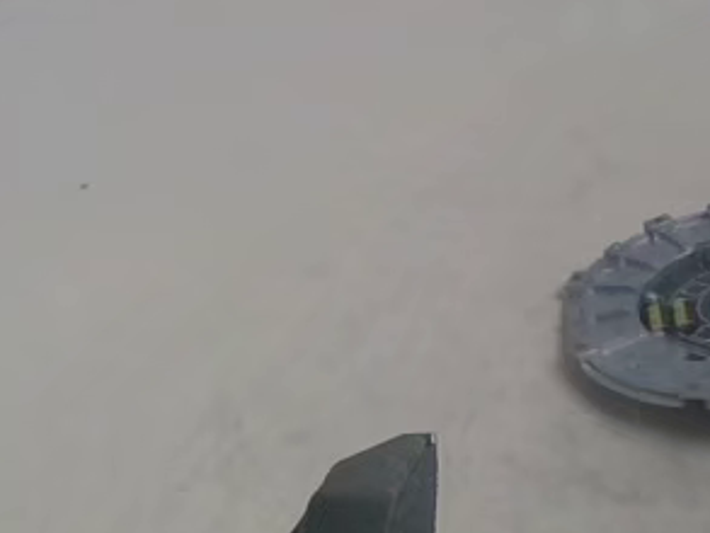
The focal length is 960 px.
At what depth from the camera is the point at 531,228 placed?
0.277m

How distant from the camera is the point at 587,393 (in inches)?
8.63

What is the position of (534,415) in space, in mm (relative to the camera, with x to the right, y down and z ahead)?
(41, 34, 216)

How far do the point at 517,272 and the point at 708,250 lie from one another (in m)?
0.056

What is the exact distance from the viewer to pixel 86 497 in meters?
0.208

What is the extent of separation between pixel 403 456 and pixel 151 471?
13.5 cm

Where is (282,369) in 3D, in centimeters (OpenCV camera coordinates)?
(-1.7, 2.6, 23.7)

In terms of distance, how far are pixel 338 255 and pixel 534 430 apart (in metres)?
0.088

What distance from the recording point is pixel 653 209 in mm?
280

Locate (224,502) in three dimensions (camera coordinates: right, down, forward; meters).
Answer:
(-0.027, 0.050, 0.202)

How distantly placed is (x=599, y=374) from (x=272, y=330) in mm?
88

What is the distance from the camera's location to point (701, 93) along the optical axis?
33.9 cm

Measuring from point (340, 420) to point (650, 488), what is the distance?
7.2cm

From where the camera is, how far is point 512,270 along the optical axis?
0.262m

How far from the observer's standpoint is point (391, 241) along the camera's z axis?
0.915 ft

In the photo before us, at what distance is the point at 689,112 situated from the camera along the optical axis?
0.328 meters

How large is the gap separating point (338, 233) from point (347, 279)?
0.076 feet

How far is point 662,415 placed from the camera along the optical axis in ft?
0.691
